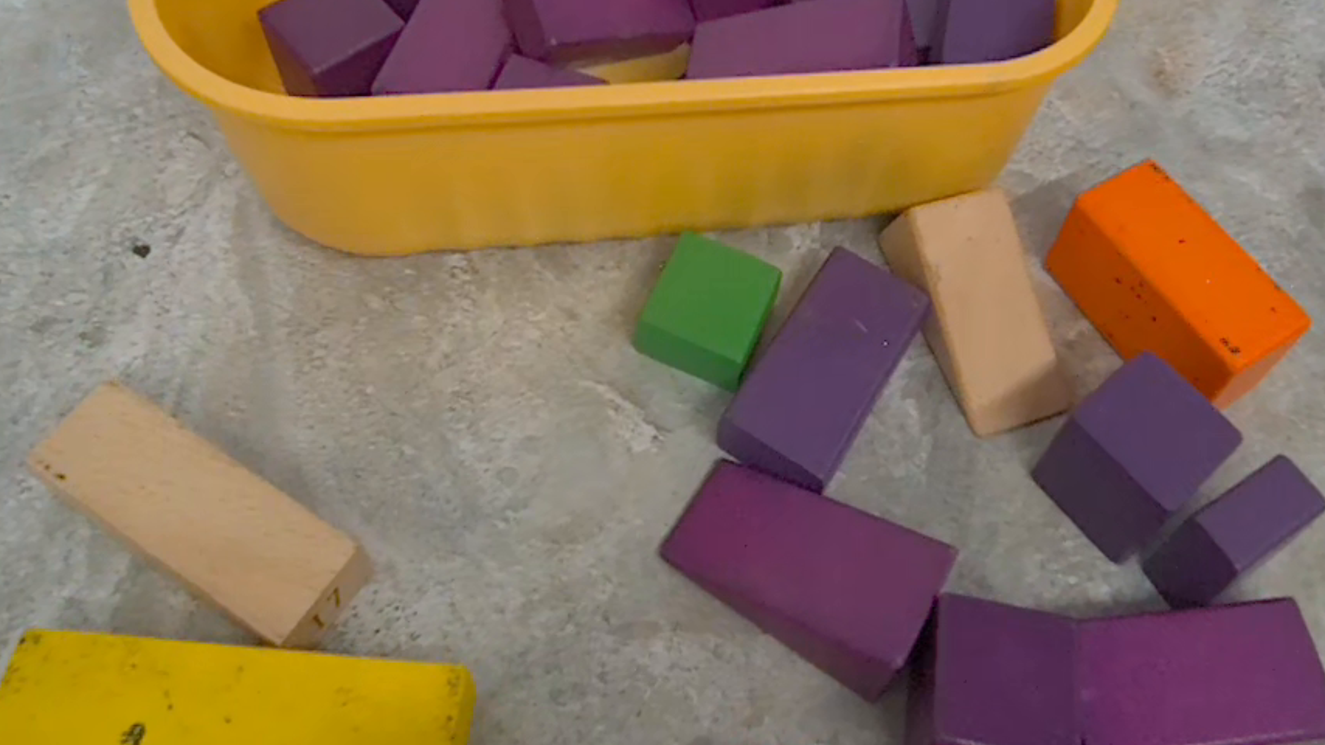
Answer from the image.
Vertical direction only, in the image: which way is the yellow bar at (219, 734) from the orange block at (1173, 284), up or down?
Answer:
down
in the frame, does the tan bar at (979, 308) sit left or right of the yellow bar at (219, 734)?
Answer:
right
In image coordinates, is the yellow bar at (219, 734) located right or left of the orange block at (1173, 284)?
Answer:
left
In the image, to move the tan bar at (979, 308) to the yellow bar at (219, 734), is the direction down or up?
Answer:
down
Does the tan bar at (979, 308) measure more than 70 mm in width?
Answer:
no
